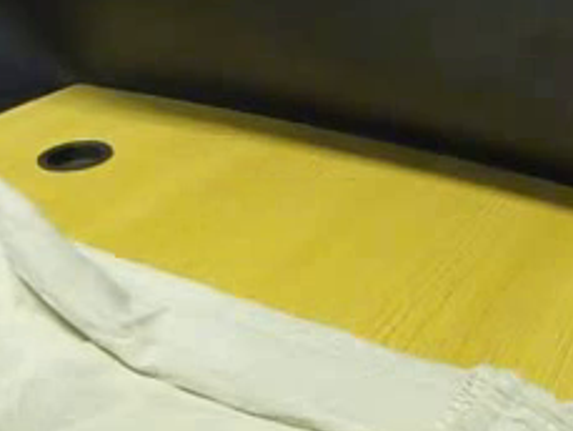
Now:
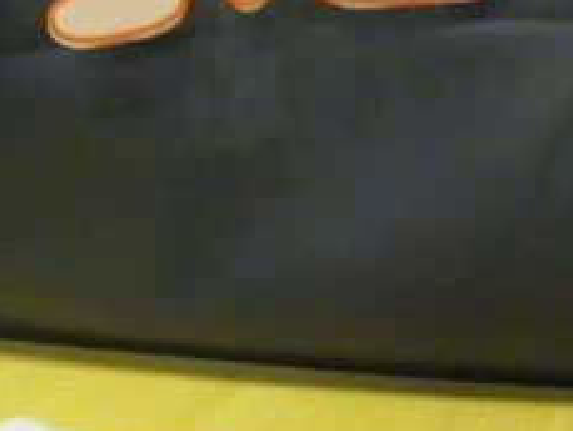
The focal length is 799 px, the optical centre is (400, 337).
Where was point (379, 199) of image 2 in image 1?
out of view
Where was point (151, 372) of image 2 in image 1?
[464, 186]
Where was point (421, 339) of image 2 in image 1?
out of view
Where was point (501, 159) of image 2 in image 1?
out of view
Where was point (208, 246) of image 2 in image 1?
out of view
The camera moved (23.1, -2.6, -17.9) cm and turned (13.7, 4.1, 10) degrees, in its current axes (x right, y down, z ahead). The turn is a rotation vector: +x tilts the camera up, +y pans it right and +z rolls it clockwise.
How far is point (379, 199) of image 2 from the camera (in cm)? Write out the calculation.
Same point in image 1: out of view, so can't triangulate
Depth by eye ≈ 59.6 cm
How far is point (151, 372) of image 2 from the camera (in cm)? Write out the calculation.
Same point in image 1: (464, 186)
Lens distortion: too large to triangulate
Depth by eye ≈ 73.1 cm
